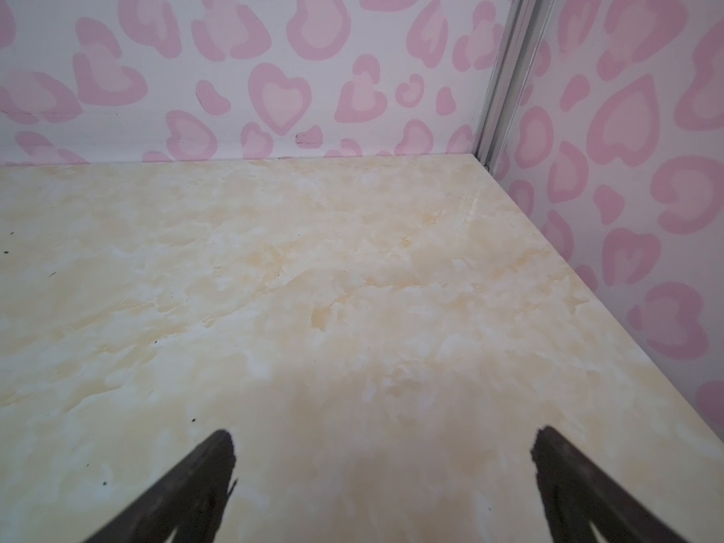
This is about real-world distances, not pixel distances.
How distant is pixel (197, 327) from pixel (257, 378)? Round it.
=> 0.06 m.
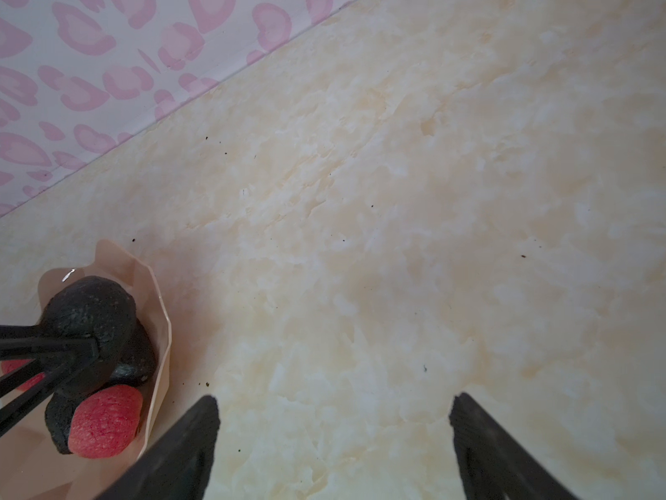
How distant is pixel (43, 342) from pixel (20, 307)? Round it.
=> 0.40 m.
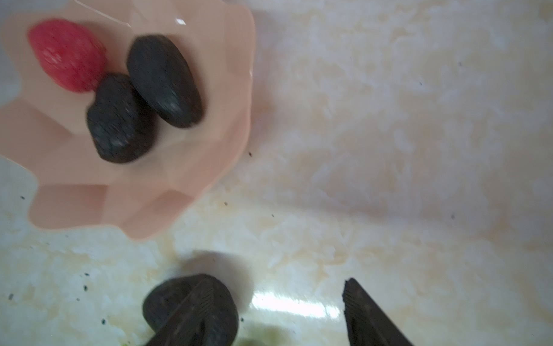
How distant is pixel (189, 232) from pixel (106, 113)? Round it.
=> 0.13 m.
